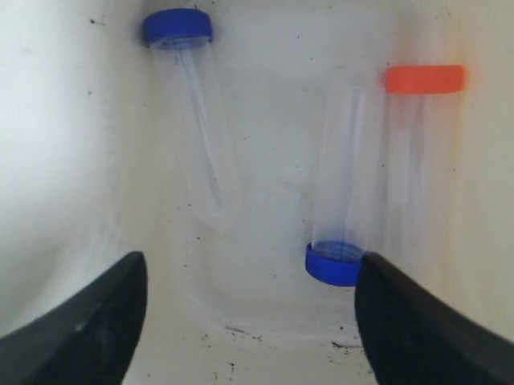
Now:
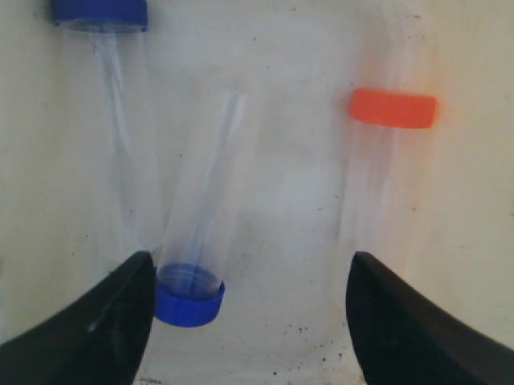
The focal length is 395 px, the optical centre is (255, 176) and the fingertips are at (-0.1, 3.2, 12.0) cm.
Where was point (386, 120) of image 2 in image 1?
[417, 91]
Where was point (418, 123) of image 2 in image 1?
[448, 89]
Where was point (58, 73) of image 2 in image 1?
[152, 83]
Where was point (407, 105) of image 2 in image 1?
[435, 74]
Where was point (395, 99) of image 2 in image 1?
[423, 71]
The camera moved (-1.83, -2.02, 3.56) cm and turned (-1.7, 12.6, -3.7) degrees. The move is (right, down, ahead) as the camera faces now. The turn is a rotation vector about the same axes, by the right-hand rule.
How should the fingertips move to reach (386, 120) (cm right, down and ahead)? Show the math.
Same point in image 1: (417, 91)
Lens distortion: small
Without the rotation = (417, 91) rotated by (1.7, -12.6, 3.7) degrees = (328, 92)
Shift in x = 328 − 386 = -58 px
Pixels from centre = 328 − 255 = 73 px
Depth = (focal length × move right − pixels from centre × move ahead) ÷ shift = (395 × (-1.83) − 73 × 3.56) ÷ (-58) = (-722.85 − 259.88) ÷ (-58) = -982.73 ÷ (-58) = 16.9 cm
Right of the camera = (x − centre x) × depth ÷ focal length = (386 − 255) × 16.9 ÷ 395 = 5.6 cm
Down from the camera = (y − centre y) × depth ÷ focal length = (120 − 176) × 16.9 ÷ 395 = -2.4 cm
From the fingertips = (right, down, depth) − fingertips = (5.6, -2.4, 16.9) − (-0.1, 3.2, 12.0) = (5.7, -5.6, 4.9) cm
Between the fingers? no
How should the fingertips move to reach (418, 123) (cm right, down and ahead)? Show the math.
Same point in image 1: (448, 89)
Lens distortion: small
Without the rotation = (448, 89) rotated by (1.7, -12.6, 3.7) degrees = (355, 93)
Shift in x = 355 − 418 = -63 px
Pixels from centre = 355 − 255 = 100 px
Depth = (focal length × move right − pixels from centre × move ahead) ÷ shift = (395 × (-1.83) − 100 × 3.56) ÷ (-63) = (-722.85 − 356) ÷ (-63) = -1078.85 ÷ (-63) = 17.1 cm
Right of the camera = (x − centre x) × depth ÷ focal length = (418 − 255) × 17.1 ÷ 395 = 7.1 cm
Down from the camera = (y − centre y) × depth ÷ focal length = (123 − 176) × 17.1 ÷ 395 = -2.3 cm
From the fingertips = (right, down, depth) − fingertips = (7.1, -2.3, 17.1) − (-0.1, 3.2, 12.0) = (7.2, -5.5, 5.1) cm
Between the fingers? no
